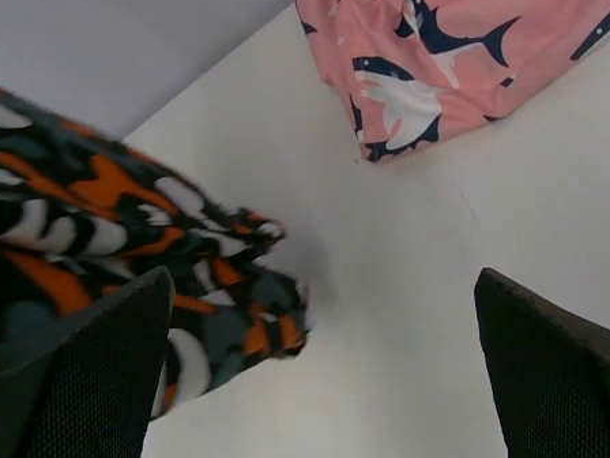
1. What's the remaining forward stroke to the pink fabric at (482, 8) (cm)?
Approx. 36.8 cm.
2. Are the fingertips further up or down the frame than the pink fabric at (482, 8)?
The fingertips are further down in the frame.
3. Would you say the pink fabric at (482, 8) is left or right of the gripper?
Pretty sure it's right.
